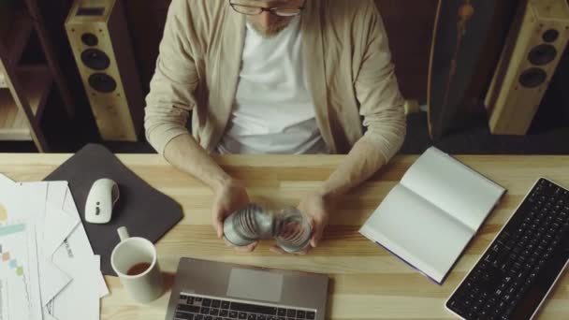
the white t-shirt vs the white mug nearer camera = the white mug
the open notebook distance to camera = 1.89 meters
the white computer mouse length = 0.10 meters
